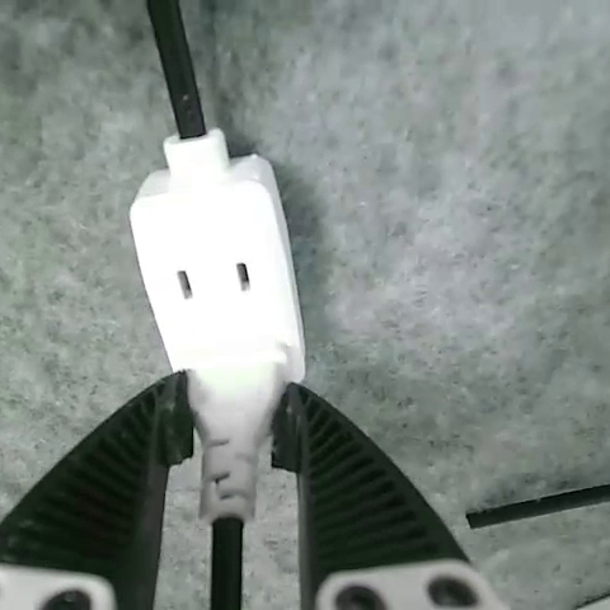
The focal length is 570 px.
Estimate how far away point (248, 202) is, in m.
0.101
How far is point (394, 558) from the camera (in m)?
0.079
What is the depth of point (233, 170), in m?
0.105
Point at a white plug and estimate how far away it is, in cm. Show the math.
Position in the image: (207, 216)
Edge pixels: (186, 139), (261, 440)
Apparent span = √((261 - 186)² + (440 - 139)²) = 310 px
True span ≈ 6.0 cm
Depth = focal length × true span / apparent span = 570 × 6.0 / 310 = 11.0 cm
